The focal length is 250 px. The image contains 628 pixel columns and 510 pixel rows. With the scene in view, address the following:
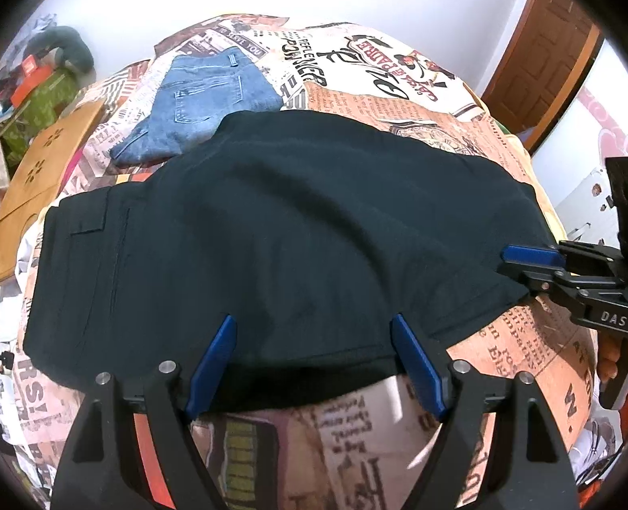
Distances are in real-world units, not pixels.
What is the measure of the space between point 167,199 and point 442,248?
0.668 ft

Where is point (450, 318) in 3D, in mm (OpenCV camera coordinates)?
(71, 33, 112)

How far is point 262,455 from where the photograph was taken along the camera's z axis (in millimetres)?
82

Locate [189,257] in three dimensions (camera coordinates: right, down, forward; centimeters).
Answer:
(-8.0, 0.1, 14.5)

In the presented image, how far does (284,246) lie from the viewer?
0.14 meters

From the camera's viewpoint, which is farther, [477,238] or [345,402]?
[477,238]

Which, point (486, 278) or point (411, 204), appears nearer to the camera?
point (486, 278)

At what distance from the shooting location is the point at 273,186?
0.502 feet

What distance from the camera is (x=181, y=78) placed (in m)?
0.32

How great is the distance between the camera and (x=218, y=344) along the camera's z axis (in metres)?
0.09

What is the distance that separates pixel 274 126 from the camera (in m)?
0.19

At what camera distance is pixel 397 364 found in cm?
9.7

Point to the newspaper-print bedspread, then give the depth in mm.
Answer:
(393, 110), 318 mm

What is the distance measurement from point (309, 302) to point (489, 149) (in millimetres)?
435

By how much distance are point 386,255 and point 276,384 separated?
0.09 m

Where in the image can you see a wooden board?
(43, 175)

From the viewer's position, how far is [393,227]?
5.43 inches

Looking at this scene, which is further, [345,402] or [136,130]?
[136,130]

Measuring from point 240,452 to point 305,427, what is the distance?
0.04m
